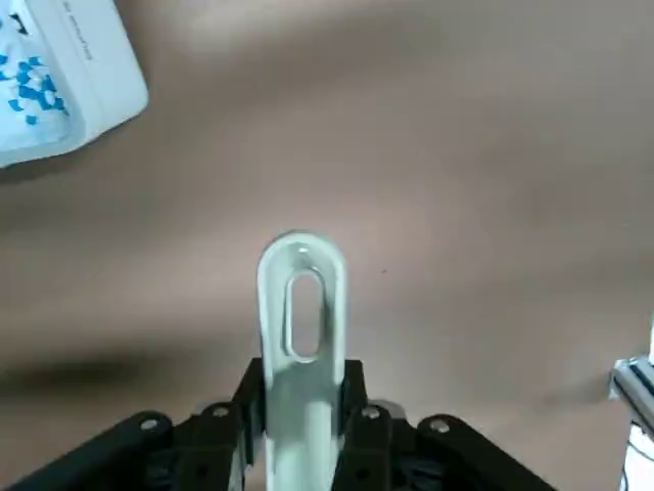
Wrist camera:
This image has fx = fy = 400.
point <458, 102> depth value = 35.6 cm.
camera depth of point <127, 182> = 40.6 cm.
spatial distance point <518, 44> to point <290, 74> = 19.4 cm.
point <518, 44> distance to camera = 33.0 cm.
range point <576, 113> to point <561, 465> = 56.8 cm.
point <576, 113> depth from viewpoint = 35.7 cm.
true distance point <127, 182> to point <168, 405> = 35.4 cm.
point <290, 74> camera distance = 34.8 cm.
